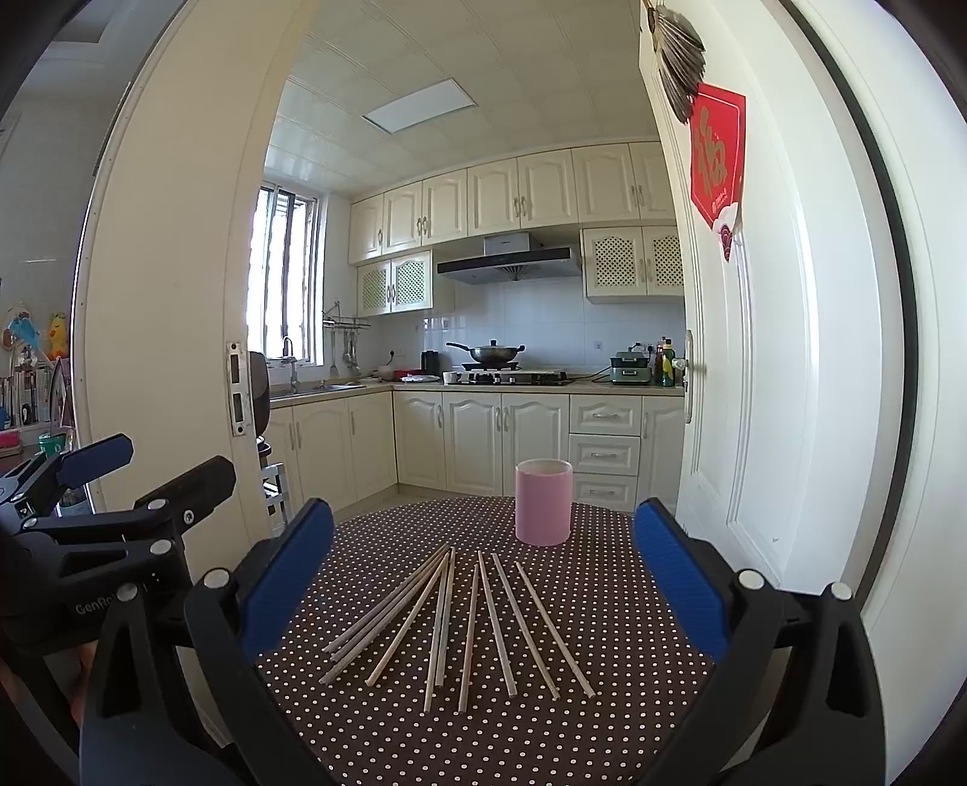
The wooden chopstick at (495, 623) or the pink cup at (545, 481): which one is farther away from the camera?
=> pink cup
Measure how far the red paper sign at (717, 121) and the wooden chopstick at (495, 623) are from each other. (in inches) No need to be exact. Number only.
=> 33
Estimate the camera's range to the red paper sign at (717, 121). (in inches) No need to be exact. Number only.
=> 17
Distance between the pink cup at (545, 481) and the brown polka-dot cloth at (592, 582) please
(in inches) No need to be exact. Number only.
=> 6
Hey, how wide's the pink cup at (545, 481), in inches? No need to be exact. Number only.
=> 3
